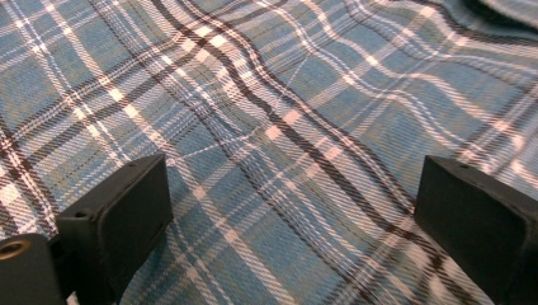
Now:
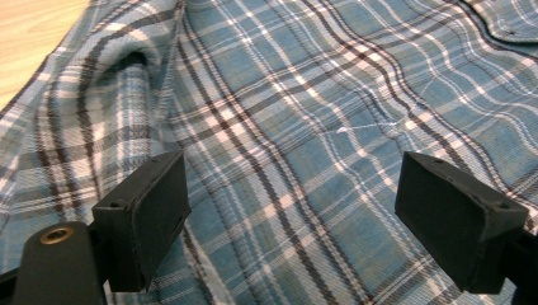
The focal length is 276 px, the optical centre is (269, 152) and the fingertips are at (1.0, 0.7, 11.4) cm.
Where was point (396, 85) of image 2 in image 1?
[251, 77]
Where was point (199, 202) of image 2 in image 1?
out of view
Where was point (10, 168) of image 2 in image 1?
out of view
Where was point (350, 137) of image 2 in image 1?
[181, 172]
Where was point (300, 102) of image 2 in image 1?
[110, 130]
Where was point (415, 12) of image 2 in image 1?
out of view
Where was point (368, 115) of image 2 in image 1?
[204, 132]
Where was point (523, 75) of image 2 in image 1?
[424, 30]
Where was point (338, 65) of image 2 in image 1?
[171, 62]
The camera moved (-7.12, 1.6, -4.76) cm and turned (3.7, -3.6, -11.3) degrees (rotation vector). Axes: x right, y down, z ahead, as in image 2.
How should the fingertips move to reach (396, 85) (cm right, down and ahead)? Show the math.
Match in image 1: (251, 77)
Lens distortion: small
Corrected for the turn = (251, 77) rotated by (-3.7, 3.6, 11.3) degrees = (281, 95)
Parallax in x = 281 - 396 = -115 px
Pixels from centre = 281 - 269 = 12 px
Depth = (focal length * move right - pixels from centre * move ahead) / parallax = (276 * (-7.12) - 12 * (-4.76)) / (-115) = (-1965.12 - (-57.12)) / (-115) = -1908 / (-115) = 16.6 cm
Right of the camera = (x - centre x) * depth / focal length = (396 - 269) * 16.6 / 276 = 7.6 cm
Down from the camera = (y - centre y) * depth / focal length = (85 - 152) * 16.6 / 276 = -4.0 cm
From the fingertips = (right, down, depth) - fingertips = (7.6, -4.0, 16.6) - (1.0, 0.7, 11.4) = (6.6, -4.7, 5.2) cm
Between the fingers? no
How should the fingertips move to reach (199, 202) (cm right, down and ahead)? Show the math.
Match in image 1: out of view, so can't triangulate
Depth: about 12.8 cm
Right of the camera = (x - centre x) * depth / focal length = (199 - 269) * 12.8 / 276 = -3.2 cm
Down from the camera = (y - centre y) * depth / focal length = (202 - 152) * 12.8 / 276 = 2.3 cm
From the fingertips = (right, down, depth) - fingertips = (-3.2, 2.3, 12.8) - (1.0, 0.7, 11.4) = (-4.2, 1.6, 1.4) cm
Between the fingers? no
